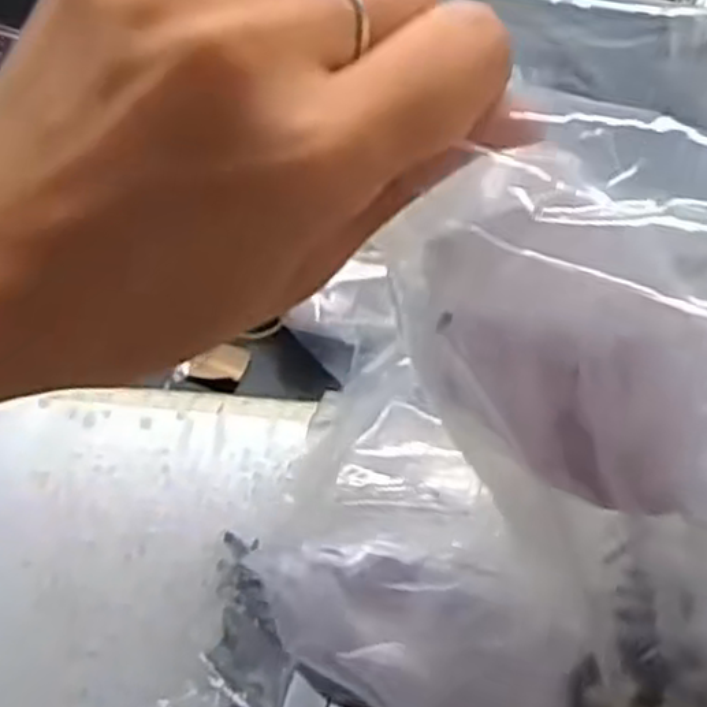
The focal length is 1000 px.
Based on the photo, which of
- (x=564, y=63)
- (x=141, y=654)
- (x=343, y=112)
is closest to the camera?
(x=343, y=112)

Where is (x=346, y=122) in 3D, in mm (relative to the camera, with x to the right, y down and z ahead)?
(-1, -36, 153)

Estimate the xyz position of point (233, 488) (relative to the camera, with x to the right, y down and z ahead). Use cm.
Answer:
(-6.0, 6.6, 49.4)

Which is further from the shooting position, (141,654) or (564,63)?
(141,654)

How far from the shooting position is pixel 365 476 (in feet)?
1.195

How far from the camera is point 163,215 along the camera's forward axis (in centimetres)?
16.3

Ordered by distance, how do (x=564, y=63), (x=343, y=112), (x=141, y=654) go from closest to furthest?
(x=343, y=112) → (x=564, y=63) → (x=141, y=654)

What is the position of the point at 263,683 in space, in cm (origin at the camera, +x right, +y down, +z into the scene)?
(-3.9, 14.0, 43.6)

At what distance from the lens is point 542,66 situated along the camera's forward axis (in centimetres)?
23.7

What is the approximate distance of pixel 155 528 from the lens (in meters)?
0.482

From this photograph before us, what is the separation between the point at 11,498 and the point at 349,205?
368 mm

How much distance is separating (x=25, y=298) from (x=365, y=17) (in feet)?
0.253

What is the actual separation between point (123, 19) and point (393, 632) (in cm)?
24.7

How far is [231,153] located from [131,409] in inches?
14.60

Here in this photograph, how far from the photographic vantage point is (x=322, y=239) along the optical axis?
171 millimetres

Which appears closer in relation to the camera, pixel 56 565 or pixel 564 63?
pixel 564 63

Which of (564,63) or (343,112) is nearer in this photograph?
(343,112)

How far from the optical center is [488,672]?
13.67 inches

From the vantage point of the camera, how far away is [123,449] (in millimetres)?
497

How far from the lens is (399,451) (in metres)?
0.369

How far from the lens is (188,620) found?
1.519ft

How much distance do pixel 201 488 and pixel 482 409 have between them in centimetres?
25.1

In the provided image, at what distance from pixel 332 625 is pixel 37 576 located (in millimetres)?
178
